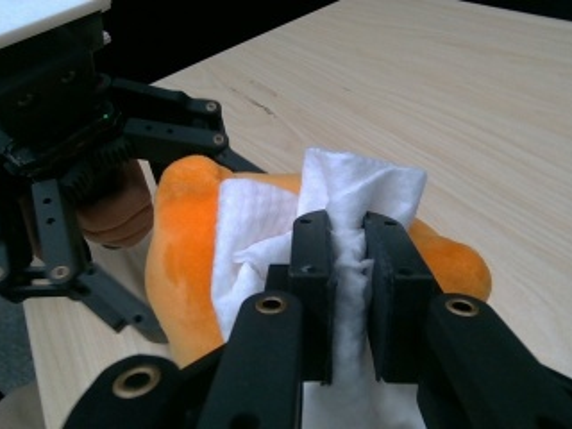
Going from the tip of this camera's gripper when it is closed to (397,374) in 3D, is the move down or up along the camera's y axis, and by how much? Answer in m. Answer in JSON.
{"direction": "down", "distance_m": 0.026}

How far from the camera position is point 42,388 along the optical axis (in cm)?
23.6

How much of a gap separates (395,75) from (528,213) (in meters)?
0.223

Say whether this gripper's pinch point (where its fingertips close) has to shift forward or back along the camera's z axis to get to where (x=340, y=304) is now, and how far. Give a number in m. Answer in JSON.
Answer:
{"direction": "back", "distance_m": 0.023}

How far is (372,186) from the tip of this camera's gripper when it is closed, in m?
0.022

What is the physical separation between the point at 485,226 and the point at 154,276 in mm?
216

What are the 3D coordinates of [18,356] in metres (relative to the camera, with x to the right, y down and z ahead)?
(-0.725, 0.387, 1.087)

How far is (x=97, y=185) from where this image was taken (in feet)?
0.669

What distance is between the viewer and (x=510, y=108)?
1.091ft

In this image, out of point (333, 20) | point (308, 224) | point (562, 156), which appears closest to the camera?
point (308, 224)

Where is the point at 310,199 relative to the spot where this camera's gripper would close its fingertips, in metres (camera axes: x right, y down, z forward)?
(-0.007, -0.011, 0.011)

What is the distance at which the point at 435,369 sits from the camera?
0.220ft

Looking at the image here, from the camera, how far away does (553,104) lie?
1.064ft

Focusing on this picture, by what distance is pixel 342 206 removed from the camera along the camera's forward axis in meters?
0.113

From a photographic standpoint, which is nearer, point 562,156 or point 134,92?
point 134,92

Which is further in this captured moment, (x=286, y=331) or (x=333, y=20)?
(x=333, y=20)

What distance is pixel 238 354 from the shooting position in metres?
0.058

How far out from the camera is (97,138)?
0.181 metres

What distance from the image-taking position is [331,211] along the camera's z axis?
0.114 m

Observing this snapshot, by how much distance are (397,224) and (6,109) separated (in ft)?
0.484

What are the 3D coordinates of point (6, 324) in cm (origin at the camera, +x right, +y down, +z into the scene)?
(-82.0, 32.3, 117.7)

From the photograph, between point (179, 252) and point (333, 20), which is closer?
point (179, 252)

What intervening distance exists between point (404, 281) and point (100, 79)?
0.181 m

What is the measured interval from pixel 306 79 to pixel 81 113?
1.008 feet

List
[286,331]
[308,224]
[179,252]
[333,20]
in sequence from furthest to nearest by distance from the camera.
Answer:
[333,20] > [179,252] > [308,224] > [286,331]

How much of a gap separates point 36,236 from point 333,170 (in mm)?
137

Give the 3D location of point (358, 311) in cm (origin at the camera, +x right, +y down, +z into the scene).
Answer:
(1.7, 2.2, 8.8)
